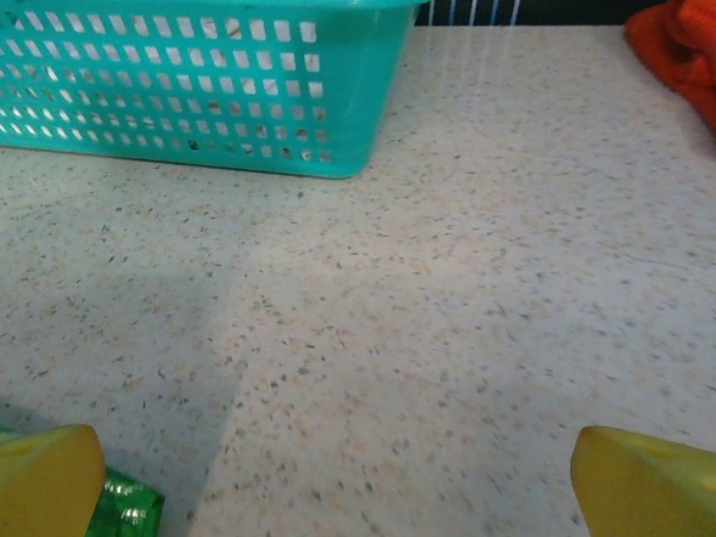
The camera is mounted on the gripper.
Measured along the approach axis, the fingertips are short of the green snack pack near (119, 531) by 19 millimetres.
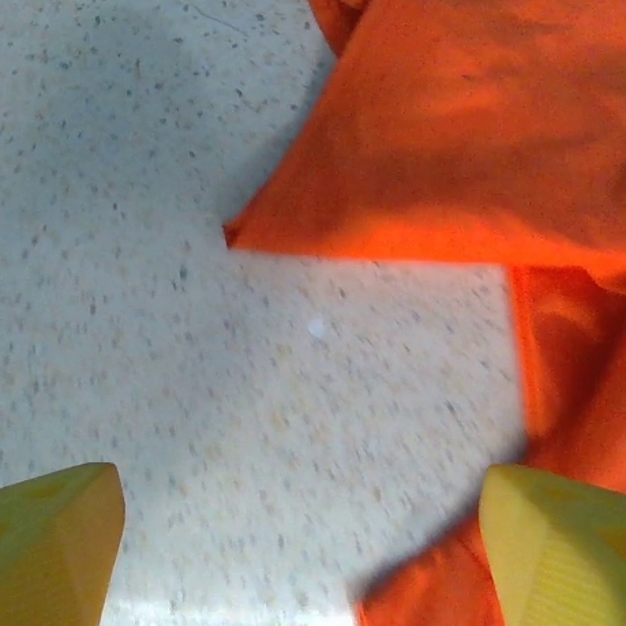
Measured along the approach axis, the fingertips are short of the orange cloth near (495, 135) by 191 millimetres.
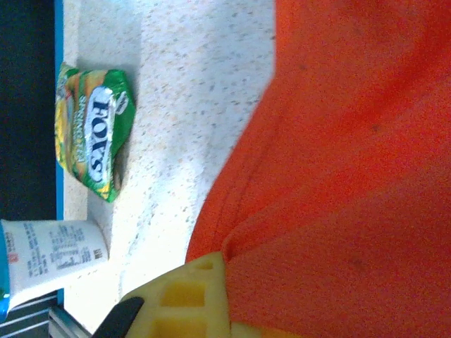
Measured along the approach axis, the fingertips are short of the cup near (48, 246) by 127 millimetres.
